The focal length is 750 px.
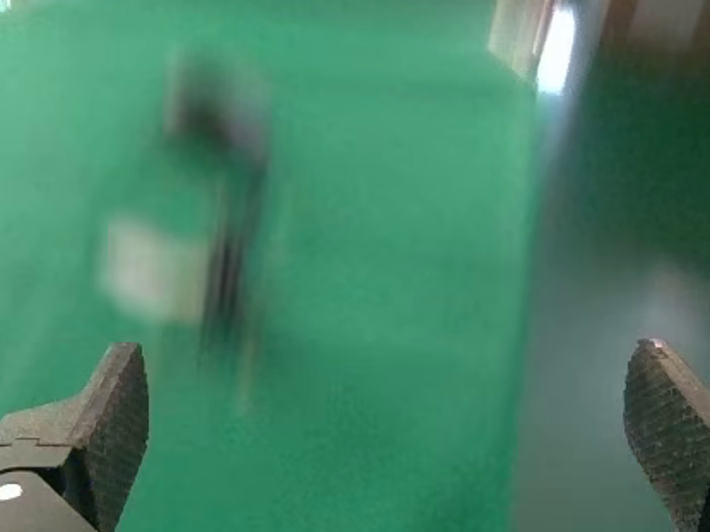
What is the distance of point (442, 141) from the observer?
1.613 ft

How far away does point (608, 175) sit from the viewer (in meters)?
0.486

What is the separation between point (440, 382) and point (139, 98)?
0.279m

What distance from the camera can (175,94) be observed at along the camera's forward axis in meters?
0.509

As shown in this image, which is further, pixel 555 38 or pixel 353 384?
pixel 555 38

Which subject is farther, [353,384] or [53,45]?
[53,45]

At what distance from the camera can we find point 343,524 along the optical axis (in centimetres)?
36.9

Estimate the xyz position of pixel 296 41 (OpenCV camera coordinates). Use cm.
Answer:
(-4.1, -15.7, 53.8)

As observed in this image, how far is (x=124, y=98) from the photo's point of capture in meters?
0.507

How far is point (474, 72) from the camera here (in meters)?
0.525

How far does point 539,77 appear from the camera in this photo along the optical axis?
0.525 m

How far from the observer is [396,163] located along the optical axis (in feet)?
1.582

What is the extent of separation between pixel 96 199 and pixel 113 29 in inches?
5.87

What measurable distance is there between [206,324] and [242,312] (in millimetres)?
21

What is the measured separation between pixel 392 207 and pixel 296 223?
0.060m

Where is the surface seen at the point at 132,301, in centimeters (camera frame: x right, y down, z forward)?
(-12.9, 2.1, 42.8)

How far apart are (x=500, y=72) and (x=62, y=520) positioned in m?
0.482

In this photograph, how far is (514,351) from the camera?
0.419m

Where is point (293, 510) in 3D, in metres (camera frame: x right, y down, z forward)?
(-0.032, 0.125, 0.371)

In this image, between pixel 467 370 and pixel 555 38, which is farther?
pixel 555 38

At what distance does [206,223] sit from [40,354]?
123 millimetres
